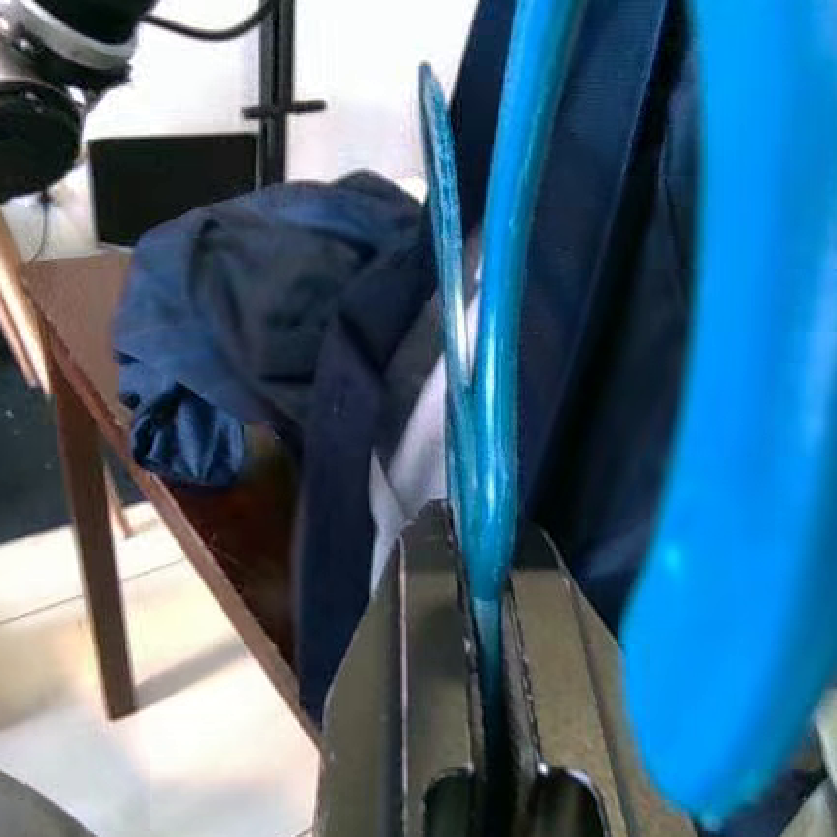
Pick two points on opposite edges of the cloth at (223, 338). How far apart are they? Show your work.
Physical span ≈ 19.1 cm
Endpoints: (152, 471), (306, 184)
Apparent span = √((306 - 152)² + (471 - 184)²) = 326 px
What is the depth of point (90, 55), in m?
0.320
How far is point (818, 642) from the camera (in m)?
0.055
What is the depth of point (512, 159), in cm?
7.9
